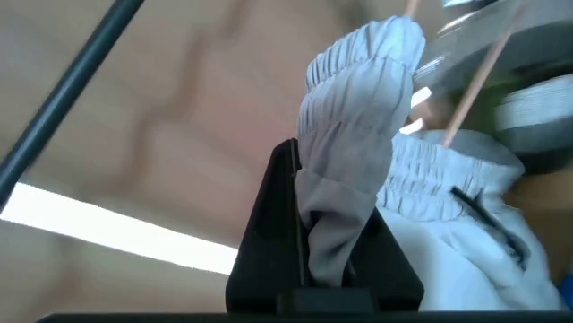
* **the spot at pixel x=143, y=208 depth (from camera):** 547 mm
* **shallower of the spot at pixel x=37, y=95 and the spot at pixel x=511, y=141:** The spot at pixel x=37, y=95
* **camera-nearest of the spot at pixel x=233, y=213 and the spot at pixel x=565, y=173:** The spot at pixel x=233, y=213
* **the spot at pixel x=512, y=65 depth from viewpoint:** 919 mm
